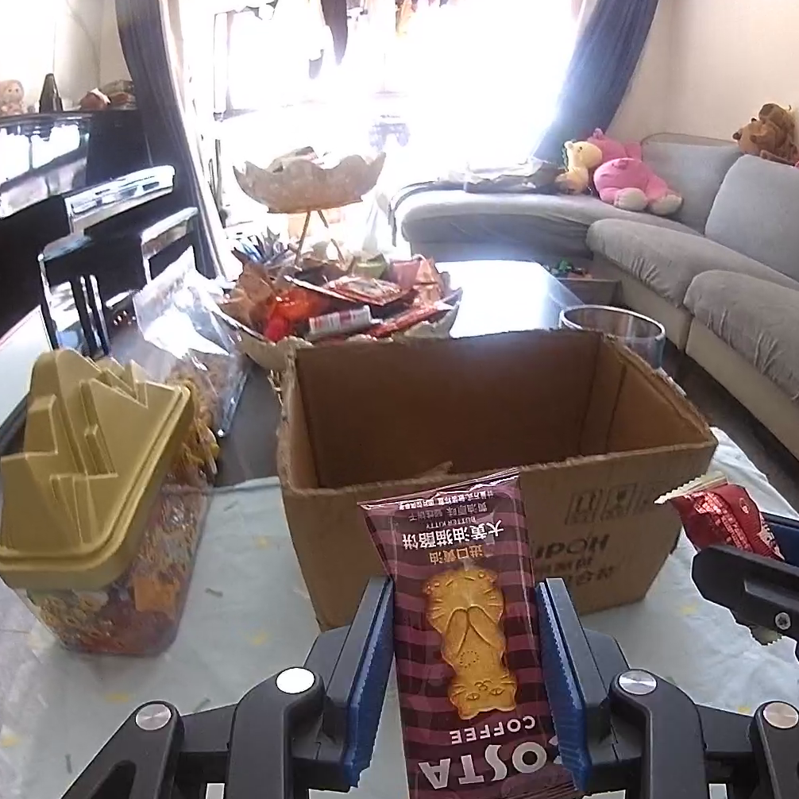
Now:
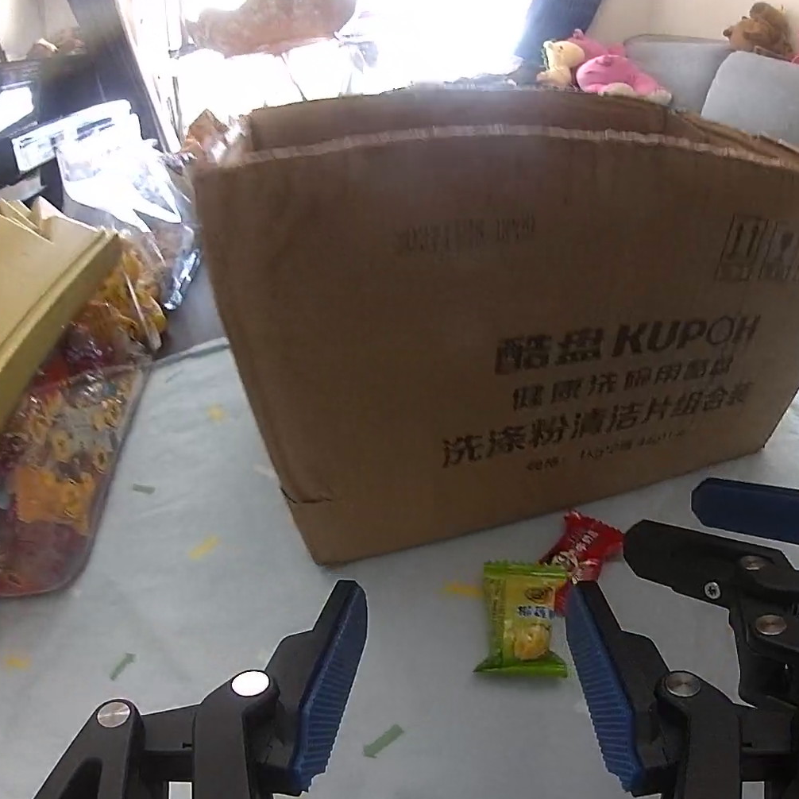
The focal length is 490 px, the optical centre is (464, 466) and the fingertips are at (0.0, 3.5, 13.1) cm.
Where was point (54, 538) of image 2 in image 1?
[153, 620]
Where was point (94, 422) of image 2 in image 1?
[179, 542]
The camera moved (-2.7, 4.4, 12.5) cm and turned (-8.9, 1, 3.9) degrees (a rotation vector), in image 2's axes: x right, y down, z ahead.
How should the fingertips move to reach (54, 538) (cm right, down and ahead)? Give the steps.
Same point in image 1: (153, 620)
Lens distortion: too large to triangulate
Estimated depth ≈ 15.9 cm
Right of the camera ≈ -18.3 cm
Down from the camera ≈ 3.2 cm
From the fingertips = (right, down, depth) − fingertips = (-18.3, 3.2, 15.9) − (0.0, 3.5, 13.1) = (-18.3, -0.3, 2.8) cm
Between the fingers? no
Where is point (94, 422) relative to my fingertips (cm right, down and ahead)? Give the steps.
Same point in image 1: (179, 542)
Lens distortion: too large to triangulate
Estimated depth ≈ 20.0 cm
Right of the camera ≈ -19.2 cm
Down from the camera ≈ -2.3 cm
From the fingertips = (right, down, depth) − fingertips = (-19.2, -2.3, 20.0) − (0.0, 3.5, 13.1) = (-19.2, -5.8, 6.9) cm
Between the fingers? no
